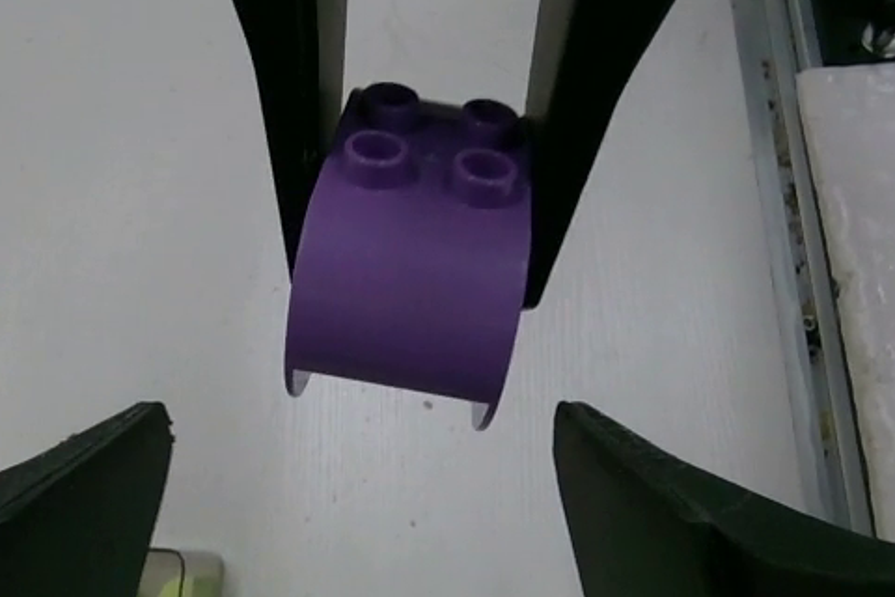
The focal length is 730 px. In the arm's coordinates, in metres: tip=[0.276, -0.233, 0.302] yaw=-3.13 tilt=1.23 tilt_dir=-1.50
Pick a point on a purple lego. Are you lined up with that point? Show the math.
Purple lego: pixel (409, 280)
Going straight down, the gripper lands at: (355, 418)
Error right in the image: about 0.019 m
Error up in the image: about 0.008 m
Image right, in the arm's axes = (cos(yaw), sin(yaw)) = (cos(-3.13), sin(-3.13)) = (-1.000, -0.012)
Image up, in the arm's axes = (-sin(yaw), cos(yaw)) = (0.012, -1.000)
Move = error right * image right + error up * image up = 0.019 * (-1.000, -0.012) + 0.008 * (0.012, -1.000) = (-0.019, -0.008) m
Target = tip + move = (0.276, -0.233) + (-0.019, -0.008) = (0.257, -0.241) m
Distance to move = sqrt((-0.019)^2 + (-0.008)^2) = 0.021 m
Lined up (within 0.02 m)? 0.021 >= 0.02, so no
